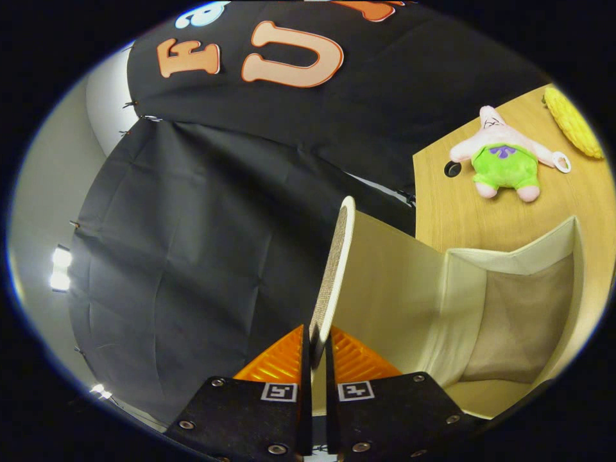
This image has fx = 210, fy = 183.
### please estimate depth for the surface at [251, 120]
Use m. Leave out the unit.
0.733

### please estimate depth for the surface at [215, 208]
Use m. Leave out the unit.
0.748

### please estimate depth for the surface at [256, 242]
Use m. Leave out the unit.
0.755

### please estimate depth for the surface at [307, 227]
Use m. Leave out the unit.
0.817

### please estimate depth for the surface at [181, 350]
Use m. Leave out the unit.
0.602

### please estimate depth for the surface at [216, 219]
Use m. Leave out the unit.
0.741

